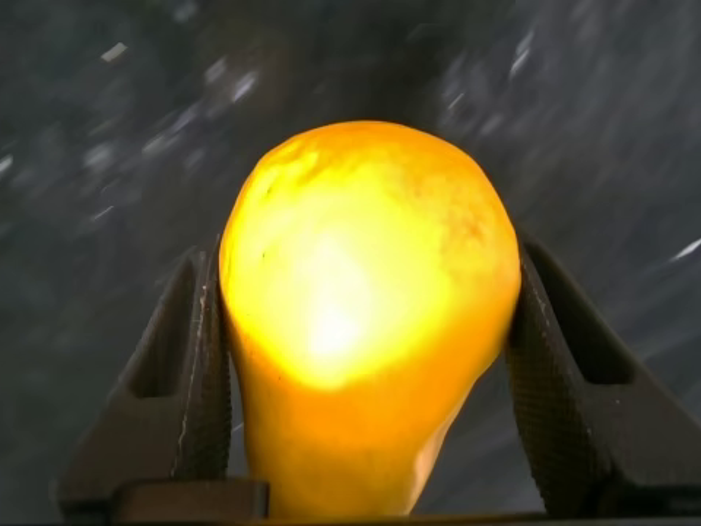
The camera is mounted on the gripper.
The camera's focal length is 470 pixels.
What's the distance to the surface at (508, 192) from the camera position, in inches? 7.8 in.
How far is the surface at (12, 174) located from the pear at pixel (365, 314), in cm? 12.6 cm.
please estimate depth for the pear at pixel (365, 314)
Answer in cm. 8.4 cm.
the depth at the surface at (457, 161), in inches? 3.9 in.
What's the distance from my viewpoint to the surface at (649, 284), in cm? 25.2 cm.
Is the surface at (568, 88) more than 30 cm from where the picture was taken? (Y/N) N.
